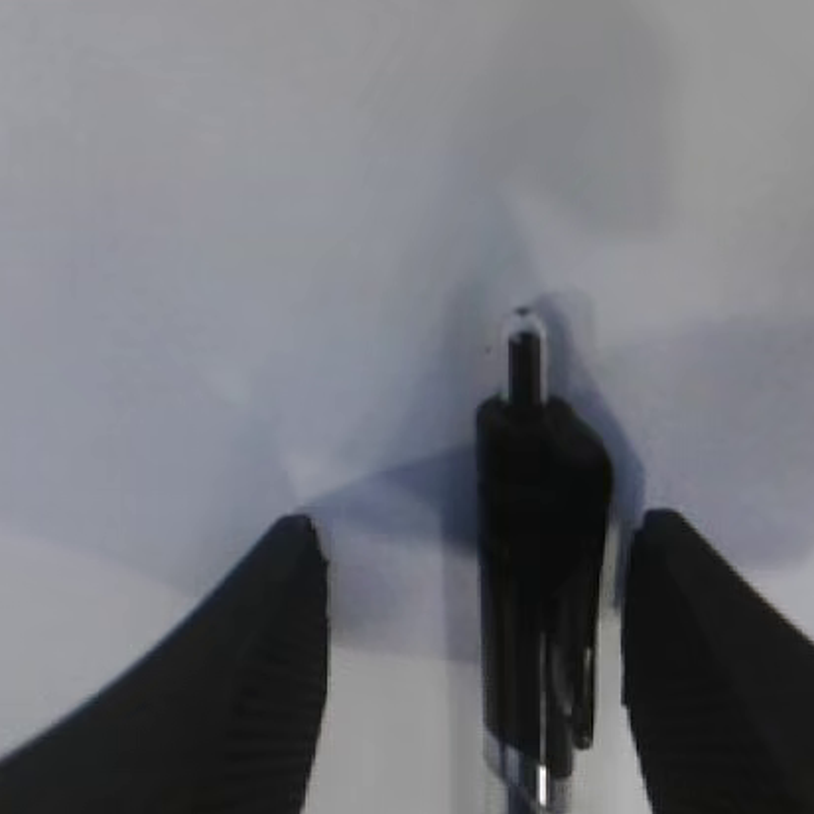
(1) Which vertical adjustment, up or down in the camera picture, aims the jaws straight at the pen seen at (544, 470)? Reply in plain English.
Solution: In my own camera frame, to point at the pen I have to go up.
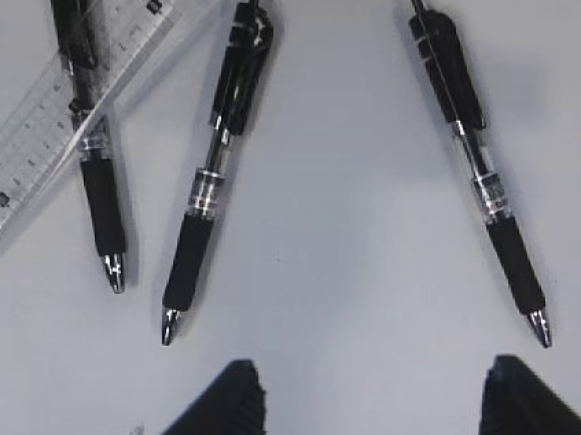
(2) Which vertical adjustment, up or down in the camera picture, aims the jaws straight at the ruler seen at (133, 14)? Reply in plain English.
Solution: In my own camera frame, to point at the ruler I have to go up.
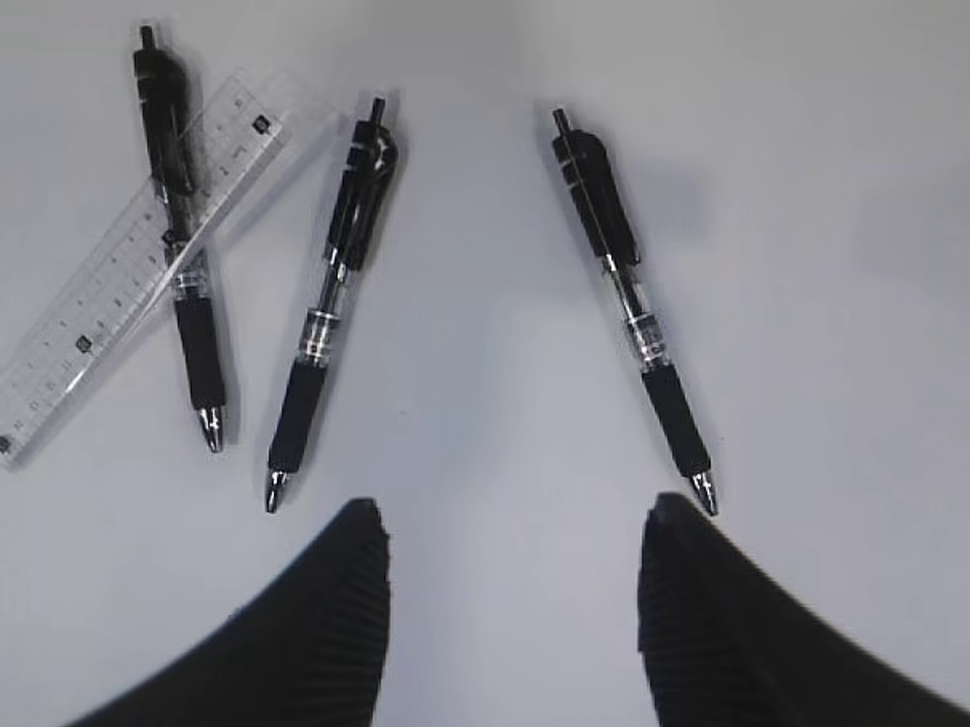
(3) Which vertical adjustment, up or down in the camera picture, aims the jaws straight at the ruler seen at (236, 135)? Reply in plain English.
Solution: In my own camera frame, to point at the ruler I have to go up.
